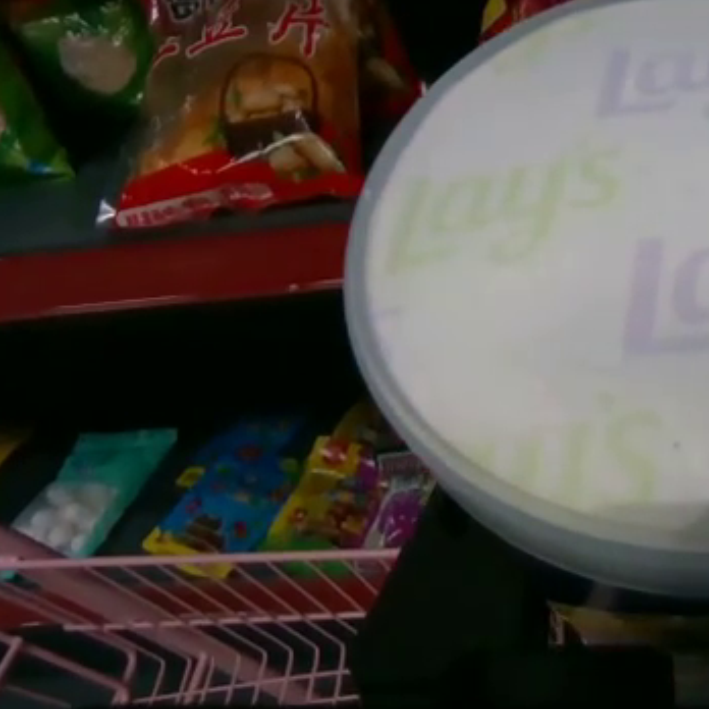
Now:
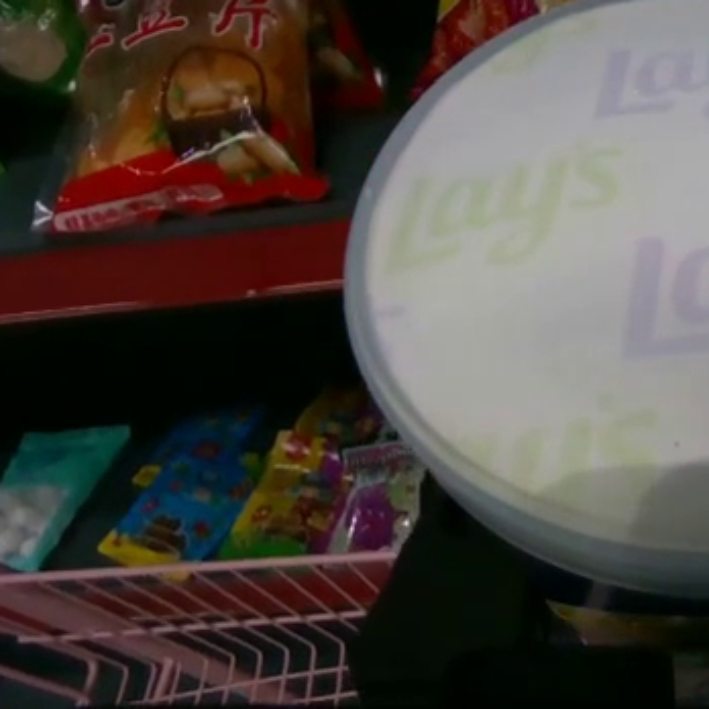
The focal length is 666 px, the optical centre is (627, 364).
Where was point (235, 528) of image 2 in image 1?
[272, 529]
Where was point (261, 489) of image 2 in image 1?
[299, 493]
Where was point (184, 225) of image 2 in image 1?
[235, 221]
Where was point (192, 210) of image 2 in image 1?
[243, 207]
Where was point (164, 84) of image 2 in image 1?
[222, 89]
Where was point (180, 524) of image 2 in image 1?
[221, 524]
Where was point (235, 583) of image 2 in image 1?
[272, 578]
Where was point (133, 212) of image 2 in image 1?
[189, 210]
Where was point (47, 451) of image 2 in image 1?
[99, 451]
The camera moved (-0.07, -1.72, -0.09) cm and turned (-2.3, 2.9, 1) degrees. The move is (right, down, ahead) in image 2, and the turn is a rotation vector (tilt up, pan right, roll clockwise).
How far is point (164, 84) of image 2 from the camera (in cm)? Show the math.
In image 1: (222, 89)
Lens distortion: too large to triangulate
Depth ≈ 40.4 cm
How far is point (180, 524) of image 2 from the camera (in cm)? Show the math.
In image 1: (221, 524)
Lens distortion: small
With the camera's turn undone = (221, 524) rotated by (2.3, -2.9, -1) degrees = (180, 508)
Shift in y = 508 - 524 = -16 px
Pixels from centre = 508 - 364 = 144 px
Depth = (focal length × move down - pixels from centre × move ahead) / shift = (666 × (-1.72) - 144 × (-0.09)) / (-16) = (-1145.52 - (-12.96)) / (-16) = -1132.56 / (-16) = 70.8 cm
